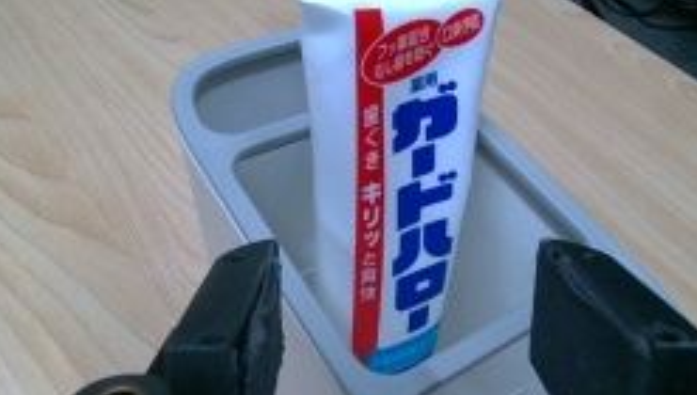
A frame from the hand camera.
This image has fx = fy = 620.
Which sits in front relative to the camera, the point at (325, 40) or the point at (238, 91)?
the point at (325, 40)

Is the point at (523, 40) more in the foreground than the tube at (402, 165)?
no

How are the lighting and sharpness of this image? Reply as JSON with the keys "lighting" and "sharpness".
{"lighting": "bright enough to see everything clearly", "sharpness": "slightly soft, but the large lettering is readable"}

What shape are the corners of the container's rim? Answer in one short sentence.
The corners of the rim are rounded.

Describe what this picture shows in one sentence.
A white toothpaste tube with red and blue Japanese lettering stands in a grey, divided container on a light wood-grain surface, with two black gripper fingers in the foreground.

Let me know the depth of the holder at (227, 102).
approx. 7.2 inches

